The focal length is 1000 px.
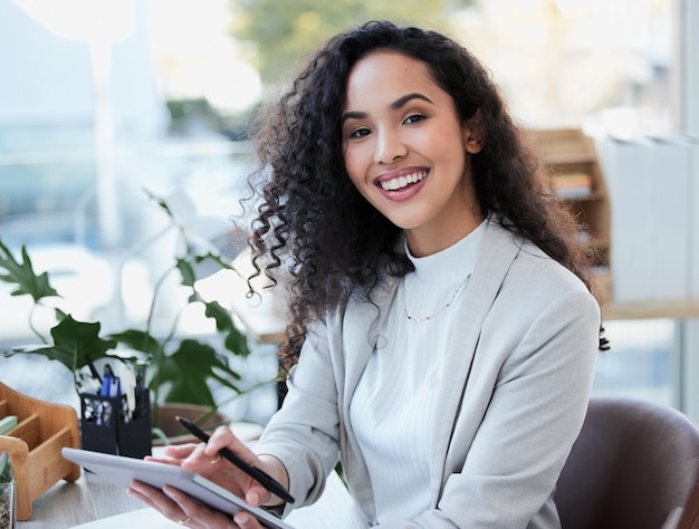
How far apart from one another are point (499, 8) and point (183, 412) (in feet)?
5.77

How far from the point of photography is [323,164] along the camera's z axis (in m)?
1.53

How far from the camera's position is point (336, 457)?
1508 mm

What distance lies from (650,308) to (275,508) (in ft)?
5.17

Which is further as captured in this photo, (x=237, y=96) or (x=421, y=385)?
(x=237, y=96)

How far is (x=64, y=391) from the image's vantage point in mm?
3117

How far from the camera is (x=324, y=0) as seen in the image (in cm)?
298

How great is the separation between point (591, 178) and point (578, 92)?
542 millimetres

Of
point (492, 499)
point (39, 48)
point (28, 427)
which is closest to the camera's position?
point (492, 499)

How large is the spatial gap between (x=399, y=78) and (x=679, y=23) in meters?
2.01

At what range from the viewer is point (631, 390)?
341 cm

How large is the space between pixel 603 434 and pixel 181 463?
1.99ft

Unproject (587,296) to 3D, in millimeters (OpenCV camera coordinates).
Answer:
(302, 40, 1273)

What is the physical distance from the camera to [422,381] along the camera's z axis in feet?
4.63

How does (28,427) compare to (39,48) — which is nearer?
(28,427)

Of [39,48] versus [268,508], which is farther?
[39,48]

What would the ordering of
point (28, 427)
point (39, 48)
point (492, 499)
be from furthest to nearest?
point (39, 48)
point (28, 427)
point (492, 499)

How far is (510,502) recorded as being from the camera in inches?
48.1

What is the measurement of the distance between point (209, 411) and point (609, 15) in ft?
6.54

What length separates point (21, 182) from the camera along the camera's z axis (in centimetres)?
297

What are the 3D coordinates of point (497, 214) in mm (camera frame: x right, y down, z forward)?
(212, -71, 1439)

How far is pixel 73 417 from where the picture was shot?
1.53 meters

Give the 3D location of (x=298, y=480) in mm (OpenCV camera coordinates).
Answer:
(-71, 303, 1408)
